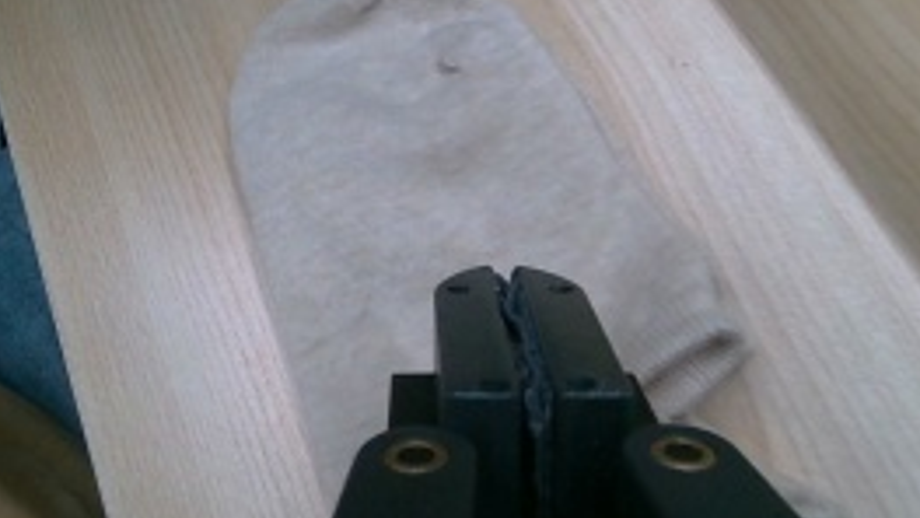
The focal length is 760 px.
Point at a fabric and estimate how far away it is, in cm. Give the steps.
Pixel: (428, 166)
Endpoints: (262, 255), (621, 166)
Size in the image = √((621 - 262)² + (255 - 166)²) = 370 px
True size ≈ 8.1 cm
Distance from the camera = focal length × true size / size in the image = 760 × 8.1 / 370 = 16.6 cm
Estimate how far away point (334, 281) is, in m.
0.165
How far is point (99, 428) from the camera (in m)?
0.163
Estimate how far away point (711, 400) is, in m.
0.146
